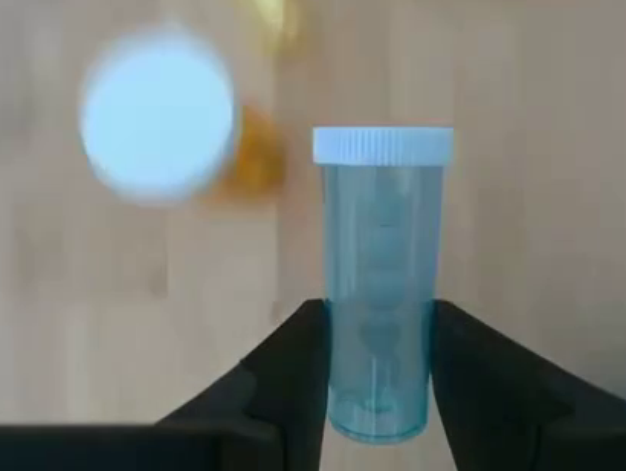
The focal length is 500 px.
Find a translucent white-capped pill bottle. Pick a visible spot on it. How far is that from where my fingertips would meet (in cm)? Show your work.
Where the fingertips would meet: at (381, 325), depth ≈ 11.0 cm
Translucent white-capped pill bottle: at (380, 280), depth ≈ 9.4 cm
Forward = object depth − fingertip depth = 9.4 − 11.0 = -1.6 cm
Right of the fingertips ≈ -0.1 cm
Down from the fingertips ≈ -1.1 cm
Straight-line distance = √(forward² + right² + down²) = √((-1.6)² + (-0.1)² + (-1.1)²) = 1.9 cm
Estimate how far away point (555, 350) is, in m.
0.17
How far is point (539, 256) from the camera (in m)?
0.18
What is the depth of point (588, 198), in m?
0.17
